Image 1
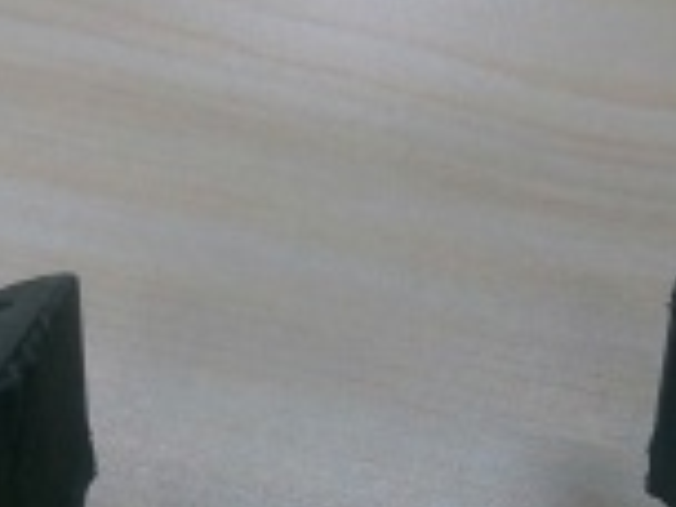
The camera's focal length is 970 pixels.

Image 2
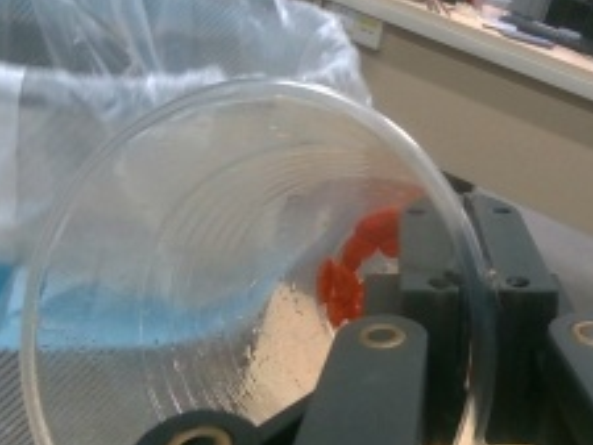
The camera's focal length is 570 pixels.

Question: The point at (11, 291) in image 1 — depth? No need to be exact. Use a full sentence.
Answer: The range from the camera to the point at (11, 291) in image 1 is 0.09m.

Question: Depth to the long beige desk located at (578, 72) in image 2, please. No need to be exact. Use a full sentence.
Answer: The long beige desk located at (578, 72) in image 2 has a depth from the camera of 1.25m.

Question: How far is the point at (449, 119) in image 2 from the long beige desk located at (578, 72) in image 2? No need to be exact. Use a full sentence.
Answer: A string stretched from the point at (449, 119) in image 2 to the long beige desk located at (578, 72) in image 2 would measure 0.36m.

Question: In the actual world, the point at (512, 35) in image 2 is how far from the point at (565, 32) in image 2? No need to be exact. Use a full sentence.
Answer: The Euclidean distance from the point at (512, 35) in image 2 to the point at (565, 32) in image 2 measures 0.27m.

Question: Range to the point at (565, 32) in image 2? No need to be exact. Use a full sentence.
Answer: Along the camera's viewing axis, the point at (565, 32) in image 2 is 1.51m out.

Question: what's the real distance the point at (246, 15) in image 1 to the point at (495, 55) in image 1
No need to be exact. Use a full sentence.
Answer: The distance separating the point at (246, 15) in image 1 and the point at (495, 55) in image 1 is roughly 0.04m.

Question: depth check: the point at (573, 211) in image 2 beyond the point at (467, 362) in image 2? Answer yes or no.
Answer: Yes

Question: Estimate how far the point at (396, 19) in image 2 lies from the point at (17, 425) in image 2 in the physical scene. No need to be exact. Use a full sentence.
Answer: In the real scene, the point at (17, 425) in image 2 and the point at (396, 19) in image 2 are separated by 1.37m, point to point.

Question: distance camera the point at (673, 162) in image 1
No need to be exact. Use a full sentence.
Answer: From the look of it, the point at (673, 162) in image 1 is 0.15m from the camera.

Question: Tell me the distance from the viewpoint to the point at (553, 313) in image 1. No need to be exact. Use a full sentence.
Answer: From the lens, the point at (553, 313) in image 1 is about 0.14m away.

